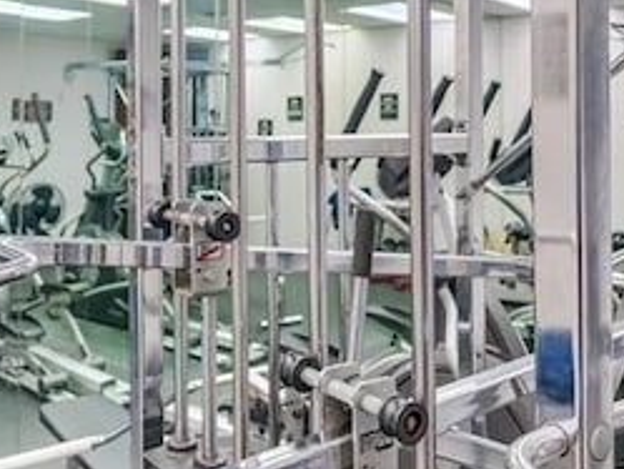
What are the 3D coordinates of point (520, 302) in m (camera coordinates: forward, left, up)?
(3.10, -0.79, -0.25)

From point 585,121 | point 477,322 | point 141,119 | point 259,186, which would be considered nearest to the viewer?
point 585,121

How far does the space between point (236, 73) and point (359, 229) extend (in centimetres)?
27

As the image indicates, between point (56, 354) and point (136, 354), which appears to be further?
point (56, 354)

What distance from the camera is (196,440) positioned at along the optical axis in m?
1.32

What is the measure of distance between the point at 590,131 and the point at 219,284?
62 cm

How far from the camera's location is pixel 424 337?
31.3 inches

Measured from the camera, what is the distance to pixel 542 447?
65 centimetres

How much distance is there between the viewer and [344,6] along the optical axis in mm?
4297

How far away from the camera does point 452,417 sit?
916 mm

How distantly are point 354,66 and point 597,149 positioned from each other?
3.97 m

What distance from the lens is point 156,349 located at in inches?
52.2

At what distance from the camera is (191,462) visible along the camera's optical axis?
1240 millimetres

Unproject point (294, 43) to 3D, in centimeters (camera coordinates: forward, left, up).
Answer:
(385, 10, 99)

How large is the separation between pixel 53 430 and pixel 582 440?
246cm

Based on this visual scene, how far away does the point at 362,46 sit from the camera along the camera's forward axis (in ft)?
14.4

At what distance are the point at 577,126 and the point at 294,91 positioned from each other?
335 centimetres

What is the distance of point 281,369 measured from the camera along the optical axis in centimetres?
108

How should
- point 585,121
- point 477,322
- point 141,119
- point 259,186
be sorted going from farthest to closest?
1. point 259,186
2. point 477,322
3. point 141,119
4. point 585,121

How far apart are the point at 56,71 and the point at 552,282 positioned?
389 cm

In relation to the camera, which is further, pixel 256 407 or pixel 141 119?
pixel 256 407

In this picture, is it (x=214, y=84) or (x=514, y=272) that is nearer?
(x=514, y=272)

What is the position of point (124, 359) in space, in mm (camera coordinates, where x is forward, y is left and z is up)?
(4367, 1086, -701)
